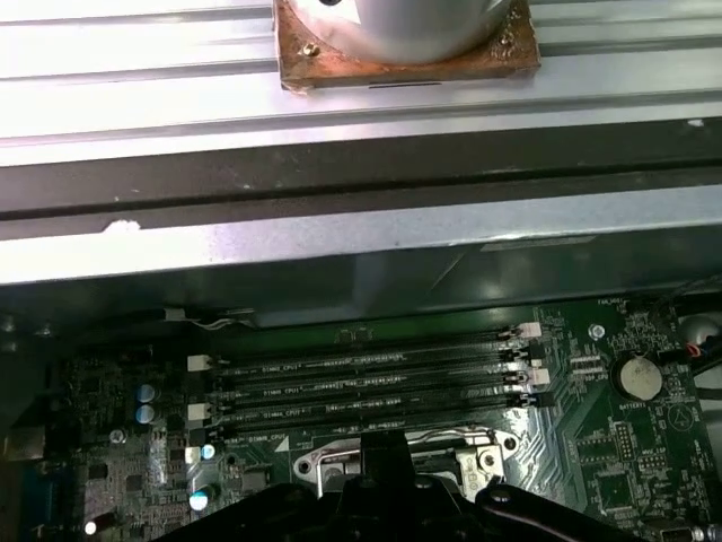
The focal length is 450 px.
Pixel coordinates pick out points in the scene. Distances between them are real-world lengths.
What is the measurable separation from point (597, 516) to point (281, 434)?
147 mm

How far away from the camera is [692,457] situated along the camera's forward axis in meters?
0.207

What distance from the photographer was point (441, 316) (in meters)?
0.215

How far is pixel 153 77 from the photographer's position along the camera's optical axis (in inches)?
10.32

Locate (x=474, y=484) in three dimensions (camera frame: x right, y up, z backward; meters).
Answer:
(0.050, -0.091, -0.194)

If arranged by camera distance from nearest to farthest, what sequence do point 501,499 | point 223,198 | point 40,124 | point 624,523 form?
point 223,198, point 501,499, point 624,523, point 40,124

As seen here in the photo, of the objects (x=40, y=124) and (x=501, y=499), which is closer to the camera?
(x=501, y=499)

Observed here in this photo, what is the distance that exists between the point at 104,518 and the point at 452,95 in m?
0.279

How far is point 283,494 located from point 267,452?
10.1cm

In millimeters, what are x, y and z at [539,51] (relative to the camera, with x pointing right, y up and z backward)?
(113, 140, -277)

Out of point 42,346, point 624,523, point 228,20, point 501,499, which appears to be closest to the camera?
point 501,499

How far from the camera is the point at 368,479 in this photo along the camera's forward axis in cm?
11.4

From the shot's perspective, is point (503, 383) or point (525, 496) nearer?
point (525, 496)

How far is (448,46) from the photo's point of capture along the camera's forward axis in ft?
0.840

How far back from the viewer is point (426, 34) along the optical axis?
0.245m

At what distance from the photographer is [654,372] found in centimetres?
20.9

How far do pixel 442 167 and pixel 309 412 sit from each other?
0.523 ft

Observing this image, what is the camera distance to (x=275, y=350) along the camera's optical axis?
0.688 feet

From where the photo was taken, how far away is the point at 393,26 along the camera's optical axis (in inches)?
9.40

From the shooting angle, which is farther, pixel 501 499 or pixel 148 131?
pixel 148 131

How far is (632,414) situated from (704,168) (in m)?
0.176

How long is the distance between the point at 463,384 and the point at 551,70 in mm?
202

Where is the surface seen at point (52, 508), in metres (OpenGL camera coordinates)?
(-0.128, -0.097, -0.185)
